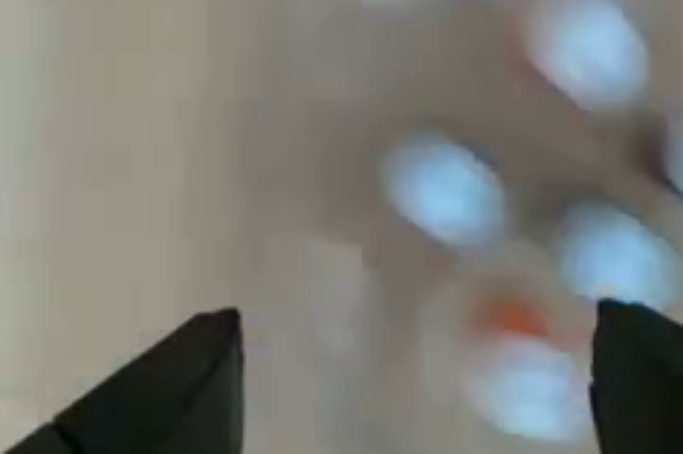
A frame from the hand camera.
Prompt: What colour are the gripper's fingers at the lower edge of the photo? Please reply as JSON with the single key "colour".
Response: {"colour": "black"}

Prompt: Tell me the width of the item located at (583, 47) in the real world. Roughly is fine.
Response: 30 millimeters

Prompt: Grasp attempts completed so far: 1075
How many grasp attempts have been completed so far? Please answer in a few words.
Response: 1075 grasp attempts

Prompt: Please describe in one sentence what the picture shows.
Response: The picture is a blurry view between two gripper fingers of several pale, rounded objects on a beige-brown surface, with a small patch of orange-red near one of them.

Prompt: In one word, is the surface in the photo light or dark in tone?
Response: Light

